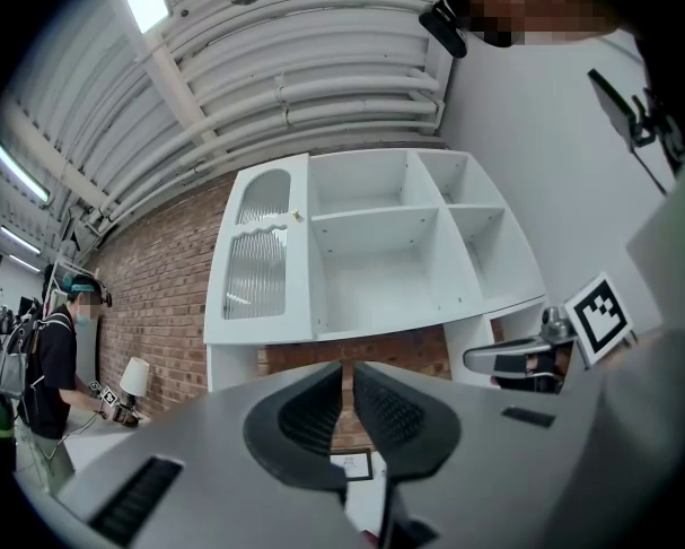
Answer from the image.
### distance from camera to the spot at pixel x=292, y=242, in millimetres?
425 mm

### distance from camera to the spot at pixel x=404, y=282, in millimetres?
632 mm

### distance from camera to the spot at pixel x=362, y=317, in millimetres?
602 mm

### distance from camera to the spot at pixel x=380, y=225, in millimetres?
522 mm

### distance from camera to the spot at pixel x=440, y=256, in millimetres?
496 mm

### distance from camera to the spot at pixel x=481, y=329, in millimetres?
347 mm

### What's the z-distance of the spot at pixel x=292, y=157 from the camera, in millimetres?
572 mm

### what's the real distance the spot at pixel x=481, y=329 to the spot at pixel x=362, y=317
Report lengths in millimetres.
378 mm

